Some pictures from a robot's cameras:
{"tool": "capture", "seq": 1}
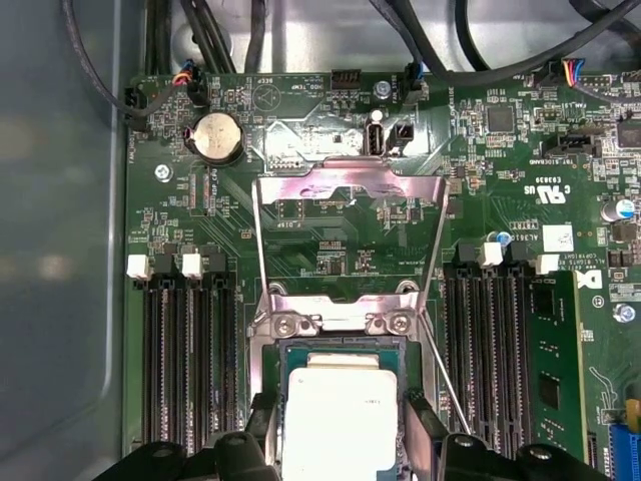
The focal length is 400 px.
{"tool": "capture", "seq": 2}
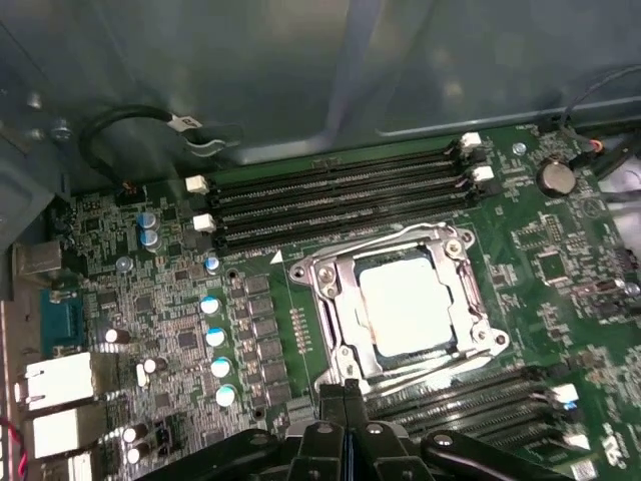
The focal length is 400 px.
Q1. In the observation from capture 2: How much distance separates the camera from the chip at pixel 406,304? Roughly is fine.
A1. 0.19 m.

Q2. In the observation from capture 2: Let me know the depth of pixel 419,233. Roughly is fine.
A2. 0.21 m.

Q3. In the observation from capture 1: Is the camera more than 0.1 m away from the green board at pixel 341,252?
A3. Yep.

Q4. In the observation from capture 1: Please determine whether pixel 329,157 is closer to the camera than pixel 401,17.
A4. Nope.

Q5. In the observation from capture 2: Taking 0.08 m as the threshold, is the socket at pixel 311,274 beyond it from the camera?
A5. Yep.

